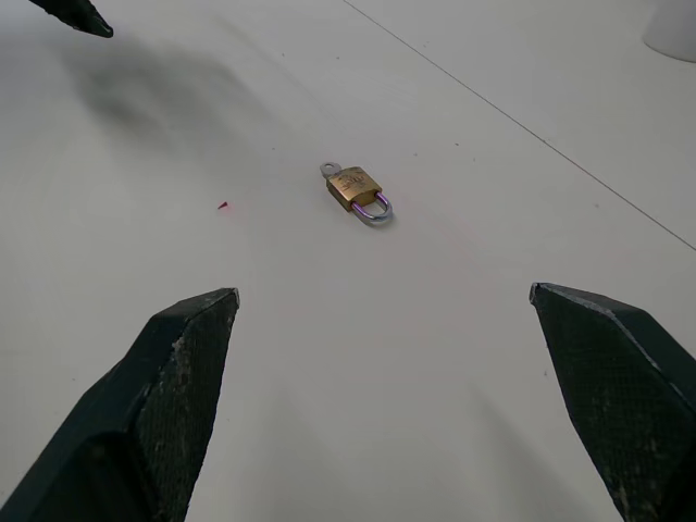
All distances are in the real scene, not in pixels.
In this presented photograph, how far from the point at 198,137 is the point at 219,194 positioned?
0.053m

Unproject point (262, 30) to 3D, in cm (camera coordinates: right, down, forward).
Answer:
(-6.7, -19.5, 36.1)

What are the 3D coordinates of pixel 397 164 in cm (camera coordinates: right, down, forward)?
(3.4, -5.9, 26.5)

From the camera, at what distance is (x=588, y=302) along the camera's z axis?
0.262ft

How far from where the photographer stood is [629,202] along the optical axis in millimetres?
268

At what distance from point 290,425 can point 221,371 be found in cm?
4.0

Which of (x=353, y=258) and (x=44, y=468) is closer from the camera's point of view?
(x=44, y=468)

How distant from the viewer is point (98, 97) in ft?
0.919

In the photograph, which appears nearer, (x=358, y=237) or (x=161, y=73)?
(x=358, y=237)

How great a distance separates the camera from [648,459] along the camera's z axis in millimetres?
64

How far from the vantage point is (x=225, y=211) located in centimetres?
22.6

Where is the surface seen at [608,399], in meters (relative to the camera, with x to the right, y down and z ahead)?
(0.046, 0.024, 0.073)

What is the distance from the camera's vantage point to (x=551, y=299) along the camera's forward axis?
93 millimetres

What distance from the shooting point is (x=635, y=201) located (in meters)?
0.267

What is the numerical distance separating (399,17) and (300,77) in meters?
0.153

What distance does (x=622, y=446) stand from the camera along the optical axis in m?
0.069

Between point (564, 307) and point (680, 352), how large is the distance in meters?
0.023

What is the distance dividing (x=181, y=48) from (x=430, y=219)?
9.48 inches

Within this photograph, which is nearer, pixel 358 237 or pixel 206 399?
pixel 206 399

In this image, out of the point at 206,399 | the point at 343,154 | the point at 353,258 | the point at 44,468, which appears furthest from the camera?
the point at 343,154

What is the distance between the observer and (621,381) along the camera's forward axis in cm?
6.9

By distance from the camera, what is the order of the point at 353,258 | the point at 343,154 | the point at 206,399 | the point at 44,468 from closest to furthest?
1. the point at 44,468
2. the point at 206,399
3. the point at 353,258
4. the point at 343,154

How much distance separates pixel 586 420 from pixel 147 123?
278mm
